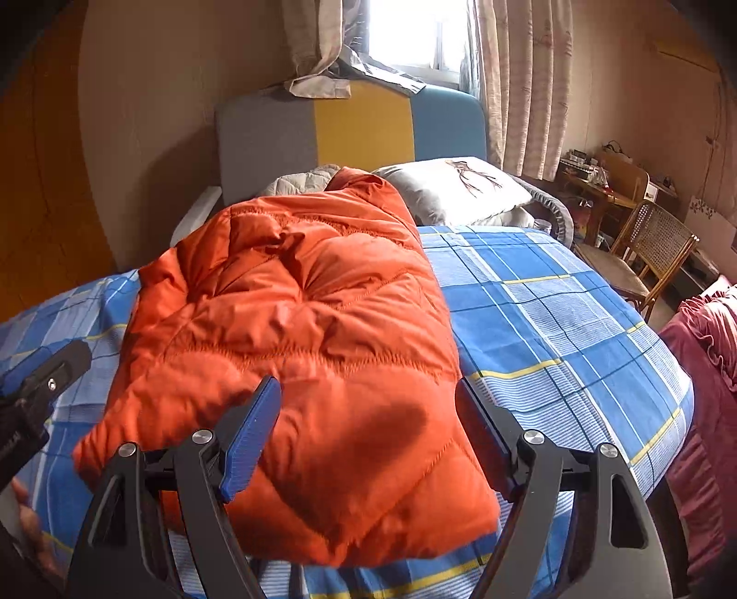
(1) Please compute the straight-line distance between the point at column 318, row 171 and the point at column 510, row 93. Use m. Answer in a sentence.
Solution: The distance of the point at column 318, row 171 from the point at column 510, row 93 is about 1.029 metres.
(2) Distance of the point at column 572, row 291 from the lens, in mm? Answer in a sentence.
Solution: The point at column 572, row 291 has a depth from the camera of 376 millimetres.
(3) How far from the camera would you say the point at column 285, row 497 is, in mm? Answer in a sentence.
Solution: Along the camera's viewing axis, the point at column 285, row 497 is 94 millimetres out.
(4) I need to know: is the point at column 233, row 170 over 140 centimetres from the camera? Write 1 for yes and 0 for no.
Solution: 0
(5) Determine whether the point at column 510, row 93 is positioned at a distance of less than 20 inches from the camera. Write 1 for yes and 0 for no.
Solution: 0
